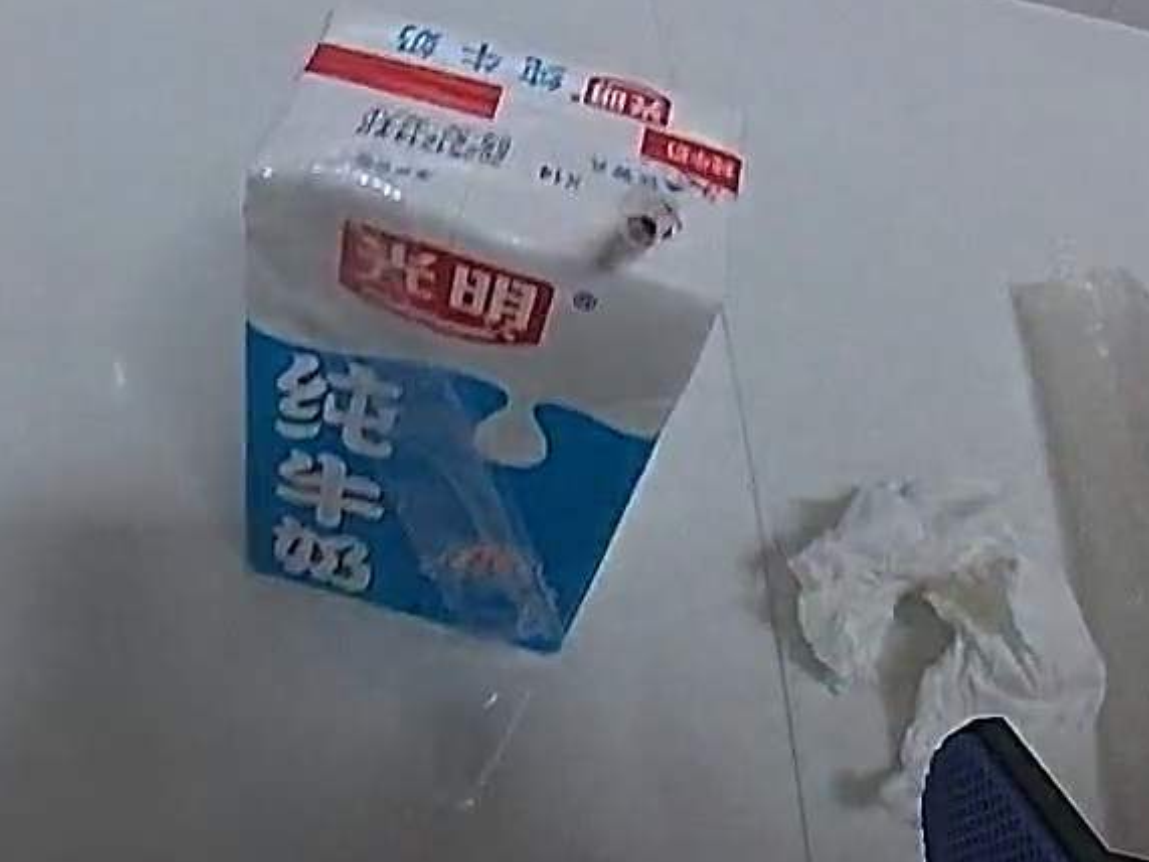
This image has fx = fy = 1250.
Say the depth of the blue milk carton.
=> 15.4 cm
Tell me how wide the blue milk carton is.
=> 6.2 cm
